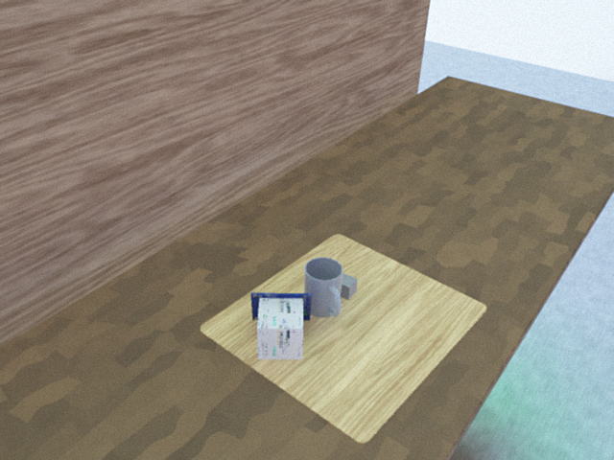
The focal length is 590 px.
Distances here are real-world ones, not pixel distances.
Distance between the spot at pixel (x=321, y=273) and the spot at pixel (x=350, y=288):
2.5 inches
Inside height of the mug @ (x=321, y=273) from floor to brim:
3.5 inches
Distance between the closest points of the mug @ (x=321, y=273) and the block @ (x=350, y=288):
0.4 inches
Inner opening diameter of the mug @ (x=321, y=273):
2.6 inches
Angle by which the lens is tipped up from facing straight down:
56°
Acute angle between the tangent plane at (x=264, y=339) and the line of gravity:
0°
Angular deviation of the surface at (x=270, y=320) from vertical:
90°
